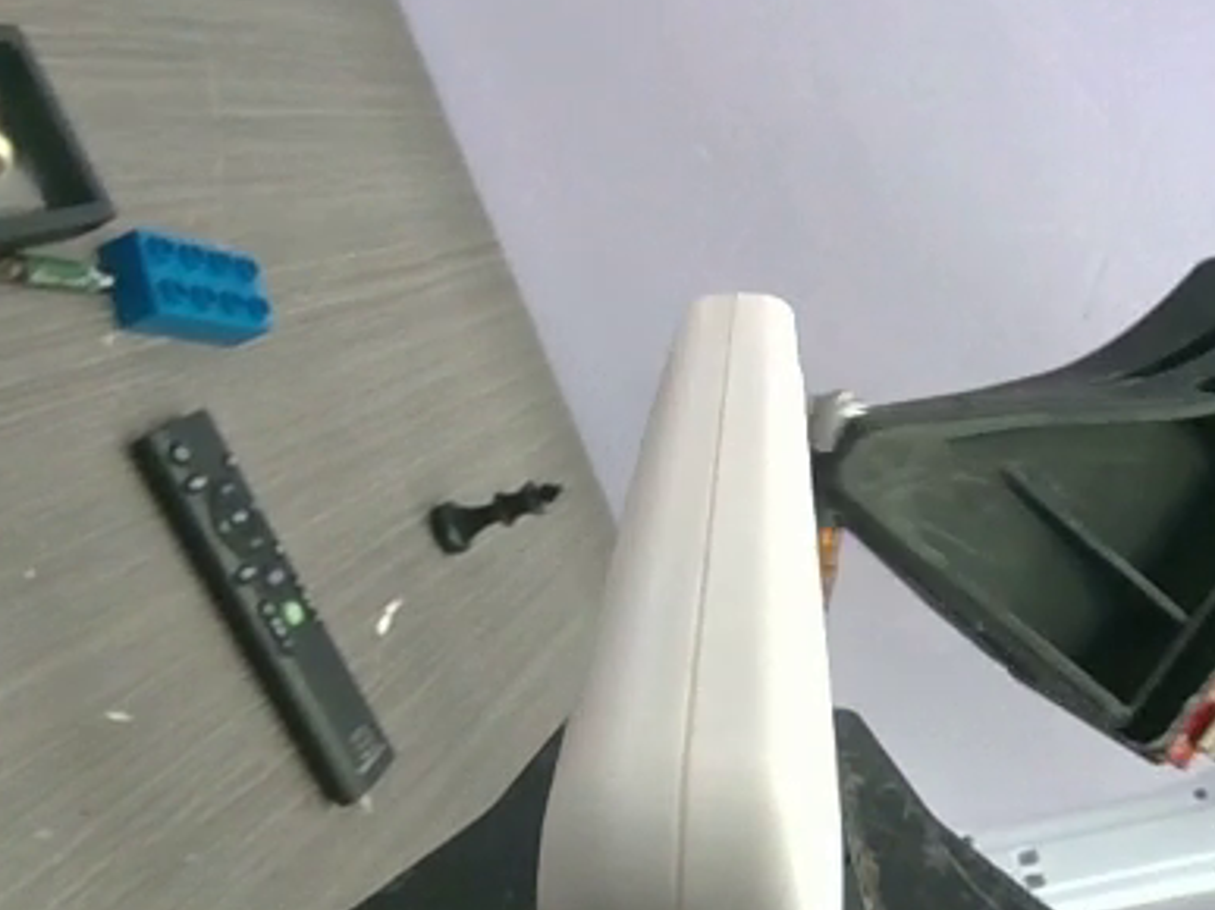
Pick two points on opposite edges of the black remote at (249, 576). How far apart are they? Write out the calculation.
True size: about 15.0 cm
Edges: (166, 425), (366, 788)
Size in the image = sqrt((366 - 166)^2 + (788 - 425)^2) = 414 px
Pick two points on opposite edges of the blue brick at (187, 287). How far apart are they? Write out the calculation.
True size: about 6.1 cm
Edges: (110, 275), (268, 301)
Size in the image = sqrt((268 - 110)^2 + (301 - 275)^2) = 160 px
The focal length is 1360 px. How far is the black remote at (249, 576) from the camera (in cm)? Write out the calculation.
Depth = focal length * true size / size in the image = 1360 * 15.0 / 414 = 49.3 cm
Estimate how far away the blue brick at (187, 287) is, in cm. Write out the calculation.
Depth = focal length * true size / size in the image = 1360 * 6.1 / 160 = 51.9 cm
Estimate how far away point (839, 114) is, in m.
0.786
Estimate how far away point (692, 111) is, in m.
0.801
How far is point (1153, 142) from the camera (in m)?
0.759
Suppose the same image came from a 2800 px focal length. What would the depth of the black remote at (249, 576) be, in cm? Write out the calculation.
Depth = focal length * true size / size in the image = 2800 * 15.0 / 414 = 101.4 cm
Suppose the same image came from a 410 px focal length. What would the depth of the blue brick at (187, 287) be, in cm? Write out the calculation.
Depth = focal length * true size / size in the image = 410 * 6.1 / 160 = 15.6 cm
